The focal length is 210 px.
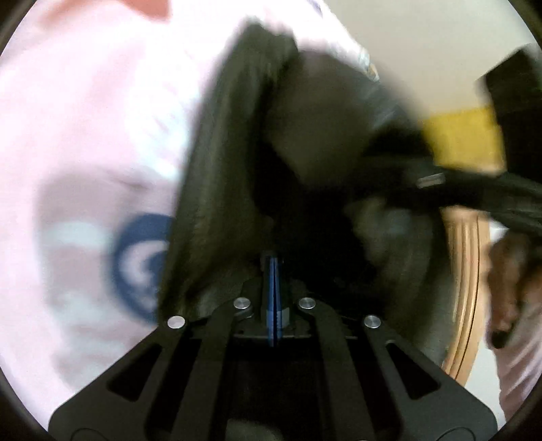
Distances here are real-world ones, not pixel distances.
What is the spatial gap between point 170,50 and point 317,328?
0.604 feet

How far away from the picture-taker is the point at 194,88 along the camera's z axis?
117 millimetres

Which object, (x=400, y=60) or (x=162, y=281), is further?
(x=400, y=60)

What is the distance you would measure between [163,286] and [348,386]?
100 millimetres

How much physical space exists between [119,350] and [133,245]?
0.213ft

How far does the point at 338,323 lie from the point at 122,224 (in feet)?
0.360

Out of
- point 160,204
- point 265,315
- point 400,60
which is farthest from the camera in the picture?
point 400,60

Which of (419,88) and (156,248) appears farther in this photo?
(419,88)

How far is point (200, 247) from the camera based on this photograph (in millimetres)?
114

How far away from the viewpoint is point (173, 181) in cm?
11.0

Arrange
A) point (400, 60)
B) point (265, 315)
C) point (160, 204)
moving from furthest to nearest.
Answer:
point (400, 60), point (160, 204), point (265, 315)

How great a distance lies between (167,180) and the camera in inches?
4.22

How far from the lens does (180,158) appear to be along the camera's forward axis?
113mm

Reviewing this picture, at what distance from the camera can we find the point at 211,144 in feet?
0.391

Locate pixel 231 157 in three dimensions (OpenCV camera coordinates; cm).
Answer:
(-2.5, -3.9, 12.6)

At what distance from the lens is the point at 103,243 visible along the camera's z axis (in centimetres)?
8.2

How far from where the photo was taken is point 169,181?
4.25 inches

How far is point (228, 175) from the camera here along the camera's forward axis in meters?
0.124

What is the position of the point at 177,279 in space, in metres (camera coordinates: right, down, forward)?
(-0.052, 0.033, 0.105)

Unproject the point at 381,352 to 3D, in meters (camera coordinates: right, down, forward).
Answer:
(0.036, 0.043, 0.051)

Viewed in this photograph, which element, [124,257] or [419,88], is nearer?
[124,257]

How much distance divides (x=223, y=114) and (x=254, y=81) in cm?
4.7

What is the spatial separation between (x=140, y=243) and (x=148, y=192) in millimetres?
28
